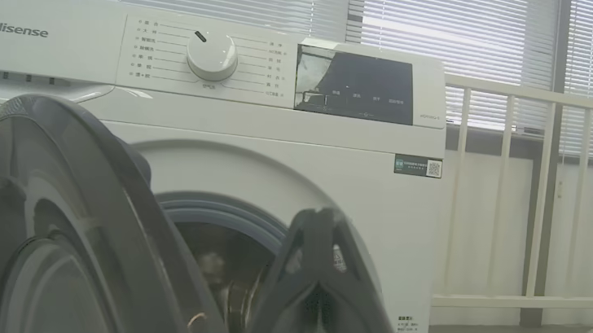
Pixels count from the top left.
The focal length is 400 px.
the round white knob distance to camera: 0.44 meters
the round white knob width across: 0.05 meters
